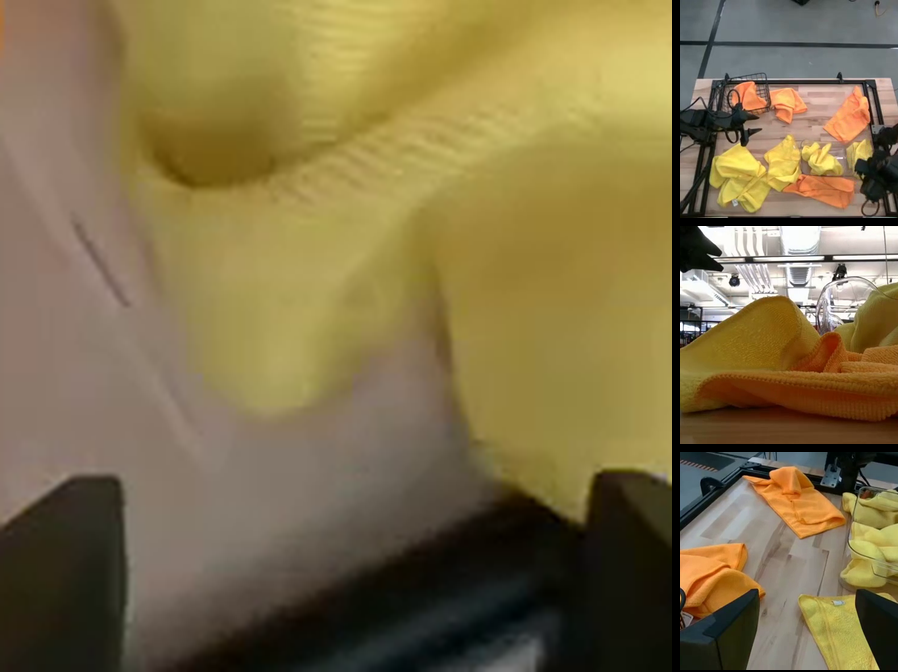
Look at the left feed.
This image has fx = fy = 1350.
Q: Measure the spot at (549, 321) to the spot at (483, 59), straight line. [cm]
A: roughly 4.6 centimeters
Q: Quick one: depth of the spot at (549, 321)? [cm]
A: roughly 21.3 centimeters
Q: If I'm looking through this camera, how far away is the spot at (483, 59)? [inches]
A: roughly 7.4 inches
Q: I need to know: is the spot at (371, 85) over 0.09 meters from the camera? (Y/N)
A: Y
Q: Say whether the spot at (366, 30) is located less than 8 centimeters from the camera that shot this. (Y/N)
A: N
